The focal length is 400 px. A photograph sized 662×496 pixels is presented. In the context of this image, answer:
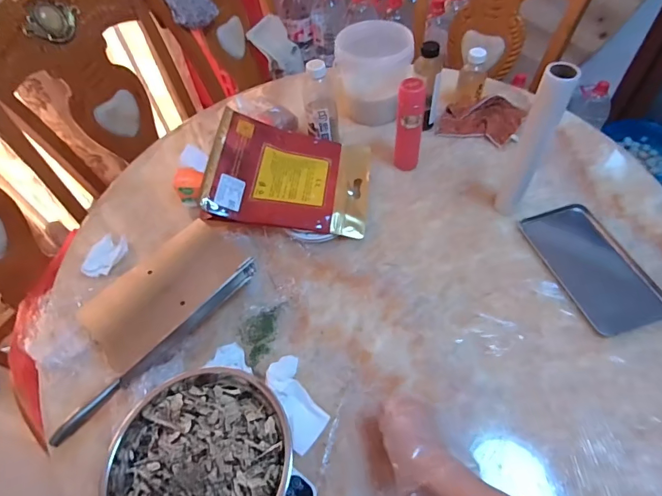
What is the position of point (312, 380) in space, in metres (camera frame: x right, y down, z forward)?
(-0.030, 0.219, 0.658)

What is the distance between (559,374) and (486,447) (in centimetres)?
17.9

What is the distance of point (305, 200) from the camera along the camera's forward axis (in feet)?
2.709

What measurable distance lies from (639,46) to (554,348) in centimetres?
162.9

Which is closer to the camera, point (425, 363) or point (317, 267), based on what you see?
point (425, 363)

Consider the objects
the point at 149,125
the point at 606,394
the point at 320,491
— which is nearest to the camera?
the point at 320,491

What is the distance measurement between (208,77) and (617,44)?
1.656 meters

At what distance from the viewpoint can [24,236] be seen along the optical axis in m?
1.062

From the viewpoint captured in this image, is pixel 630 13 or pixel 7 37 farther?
pixel 630 13

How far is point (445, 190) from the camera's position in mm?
881

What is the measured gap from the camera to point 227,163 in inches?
32.19

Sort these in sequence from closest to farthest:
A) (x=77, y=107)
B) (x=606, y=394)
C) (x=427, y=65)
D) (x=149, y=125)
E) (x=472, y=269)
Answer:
(x=606, y=394) < (x=472, y=269) < (x=427, y=65) < (x=77, y=107) < (x=149, y=125)

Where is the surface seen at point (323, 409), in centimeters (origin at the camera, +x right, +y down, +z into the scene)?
(-1.1, 25.2, 62.4)

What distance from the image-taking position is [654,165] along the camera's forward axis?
1913 mm

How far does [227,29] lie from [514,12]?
0.922m

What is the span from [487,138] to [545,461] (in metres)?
0.693

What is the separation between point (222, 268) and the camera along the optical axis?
0.804 meters

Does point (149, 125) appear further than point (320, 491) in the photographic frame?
Yes

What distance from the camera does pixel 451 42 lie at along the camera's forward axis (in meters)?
1.259

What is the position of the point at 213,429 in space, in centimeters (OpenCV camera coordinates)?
(-15.2, 23.6, 52.1)

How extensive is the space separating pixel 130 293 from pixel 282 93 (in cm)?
72.8

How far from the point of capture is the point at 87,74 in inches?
42.96

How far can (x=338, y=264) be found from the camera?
0.785 m
